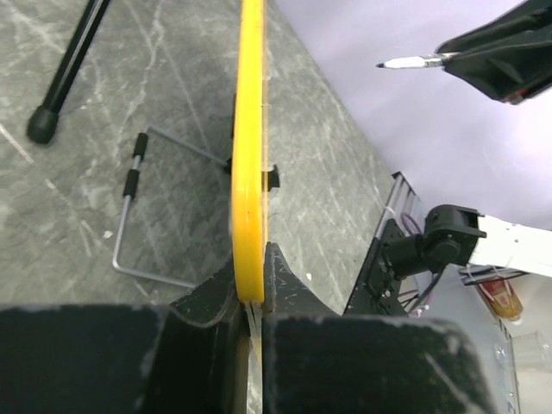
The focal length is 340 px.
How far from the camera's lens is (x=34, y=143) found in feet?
0.86

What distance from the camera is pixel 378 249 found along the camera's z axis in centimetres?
56.6

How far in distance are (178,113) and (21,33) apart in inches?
5.89

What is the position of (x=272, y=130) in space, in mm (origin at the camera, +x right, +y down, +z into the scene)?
(-4, -115, 497)

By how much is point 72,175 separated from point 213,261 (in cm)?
14.5

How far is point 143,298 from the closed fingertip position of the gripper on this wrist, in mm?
170

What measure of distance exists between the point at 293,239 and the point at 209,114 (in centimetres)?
18.8

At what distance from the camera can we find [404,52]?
0.67 metres

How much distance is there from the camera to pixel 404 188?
2.526ft

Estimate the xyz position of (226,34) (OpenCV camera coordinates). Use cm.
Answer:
(-7.4, -26.6, 51.2)

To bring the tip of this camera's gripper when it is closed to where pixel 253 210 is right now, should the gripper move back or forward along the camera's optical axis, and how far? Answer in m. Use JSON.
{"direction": "back", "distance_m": 0.069}

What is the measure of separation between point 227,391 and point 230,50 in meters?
0.52

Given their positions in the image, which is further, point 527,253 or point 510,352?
point 510,352

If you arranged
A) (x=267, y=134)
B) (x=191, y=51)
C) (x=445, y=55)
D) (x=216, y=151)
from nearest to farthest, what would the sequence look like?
(x=445, y=55) < (x=216, y=151) < (x=191, y=51) < (x=267, y=134)

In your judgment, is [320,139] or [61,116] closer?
[61,116]

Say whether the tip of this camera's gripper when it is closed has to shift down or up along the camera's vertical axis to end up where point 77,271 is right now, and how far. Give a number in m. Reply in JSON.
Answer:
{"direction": "down", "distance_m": 0.028}

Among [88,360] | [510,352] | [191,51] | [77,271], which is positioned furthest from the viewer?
[510,352]

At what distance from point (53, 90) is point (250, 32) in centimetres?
22.3

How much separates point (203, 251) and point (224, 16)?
1.303 ft

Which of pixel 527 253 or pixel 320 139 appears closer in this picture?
pixel 527 253

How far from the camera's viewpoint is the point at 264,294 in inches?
3.45

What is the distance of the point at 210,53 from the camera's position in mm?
465

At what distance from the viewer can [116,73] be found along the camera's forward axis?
341 mm

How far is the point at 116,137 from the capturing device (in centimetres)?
31.4

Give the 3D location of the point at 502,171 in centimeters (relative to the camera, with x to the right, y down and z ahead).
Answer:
(47.7, -8.0, 70.0)

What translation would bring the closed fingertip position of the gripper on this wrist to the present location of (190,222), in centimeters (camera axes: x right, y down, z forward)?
(-7.8, -0.5, 18.5)

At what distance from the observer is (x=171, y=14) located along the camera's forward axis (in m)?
0.44
